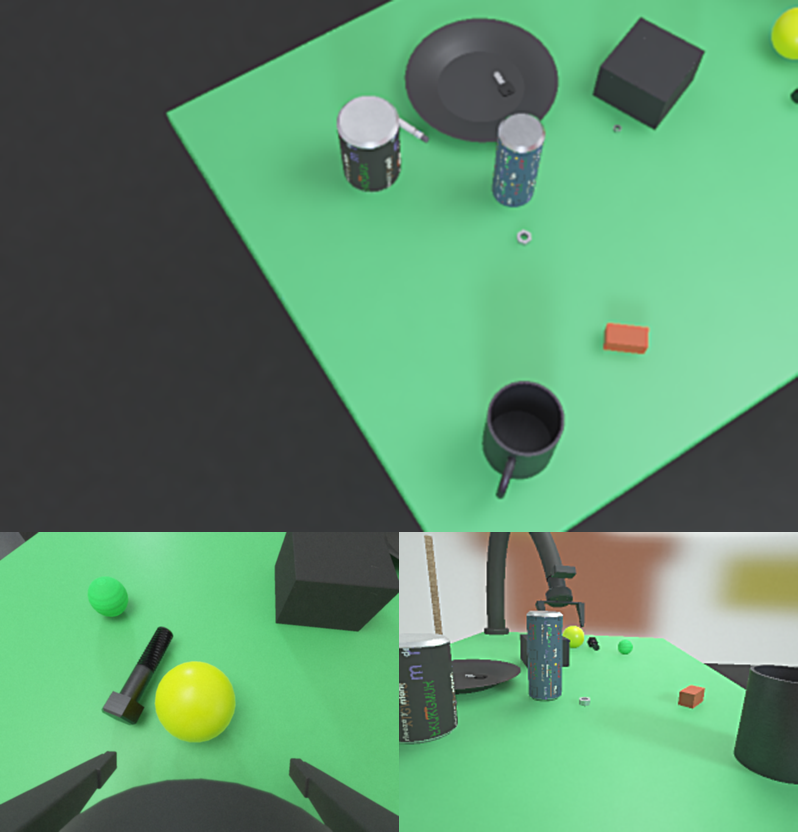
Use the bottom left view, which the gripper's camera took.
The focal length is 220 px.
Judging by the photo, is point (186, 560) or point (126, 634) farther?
point (186, 560)

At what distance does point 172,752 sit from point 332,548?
10.11 inches

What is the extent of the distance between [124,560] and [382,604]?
1.037 feet

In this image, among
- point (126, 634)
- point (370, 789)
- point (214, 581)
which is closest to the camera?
point (370, 789)

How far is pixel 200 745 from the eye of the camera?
0.20 meters

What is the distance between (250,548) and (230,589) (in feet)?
0.29

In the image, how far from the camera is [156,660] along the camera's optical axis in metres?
0.22

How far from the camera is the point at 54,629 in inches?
10.17

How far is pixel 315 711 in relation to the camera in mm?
215

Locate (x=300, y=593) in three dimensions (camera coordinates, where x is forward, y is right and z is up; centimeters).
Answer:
(21.8, 10.1, 8.7)

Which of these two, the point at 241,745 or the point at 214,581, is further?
the point at 214,581

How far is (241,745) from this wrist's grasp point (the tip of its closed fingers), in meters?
0.07

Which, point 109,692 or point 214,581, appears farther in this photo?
point 214,581

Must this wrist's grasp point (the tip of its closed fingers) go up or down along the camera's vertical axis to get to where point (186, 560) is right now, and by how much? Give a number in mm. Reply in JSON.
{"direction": "up", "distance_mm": 223}

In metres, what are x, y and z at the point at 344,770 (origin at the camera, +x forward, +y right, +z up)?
(0.193, 0.128, -0.077)

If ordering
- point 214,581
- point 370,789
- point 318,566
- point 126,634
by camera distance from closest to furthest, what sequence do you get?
point 370,789
point 318,566
point 126,634
point 214,581

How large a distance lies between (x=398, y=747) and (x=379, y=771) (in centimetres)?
3.2

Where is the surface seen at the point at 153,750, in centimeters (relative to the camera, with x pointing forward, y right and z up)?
(20.0, -4.2, -6.2)

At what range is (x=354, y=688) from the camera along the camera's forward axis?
0.23 m

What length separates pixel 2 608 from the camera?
10.71 inches

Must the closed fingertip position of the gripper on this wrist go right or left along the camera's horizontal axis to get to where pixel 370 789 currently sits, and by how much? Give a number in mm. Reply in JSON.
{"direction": "right", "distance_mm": 144}

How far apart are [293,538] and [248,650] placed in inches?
4.87

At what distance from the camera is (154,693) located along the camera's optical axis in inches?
8.83

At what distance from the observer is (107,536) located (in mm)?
332

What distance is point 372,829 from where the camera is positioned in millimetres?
74

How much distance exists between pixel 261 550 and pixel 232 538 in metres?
0.05

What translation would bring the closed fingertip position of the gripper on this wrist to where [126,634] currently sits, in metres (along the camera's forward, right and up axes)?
(0.116, -0.087, 0.108)
